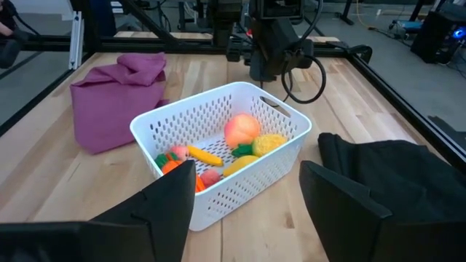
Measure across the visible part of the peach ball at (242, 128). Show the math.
Real size ≈ 5.5 cm
Edges: (224, 134), (259, 124)
Size in the image = √((259 − 224)² + (134 − 124)²) = 36 px
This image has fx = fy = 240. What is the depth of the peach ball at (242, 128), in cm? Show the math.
Depth = focal length × real size ÷ size in the image = 240 × 5.5 ÷ 36 = 36.7 cm
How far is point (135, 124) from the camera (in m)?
0.301
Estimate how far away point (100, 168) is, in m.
0.338
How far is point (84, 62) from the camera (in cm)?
60.6
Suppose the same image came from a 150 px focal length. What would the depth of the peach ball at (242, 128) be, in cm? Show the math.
Depth = focal length × real size ÷ size in the image = 150 × 5.5 ÷ 36 = 22.9 cm
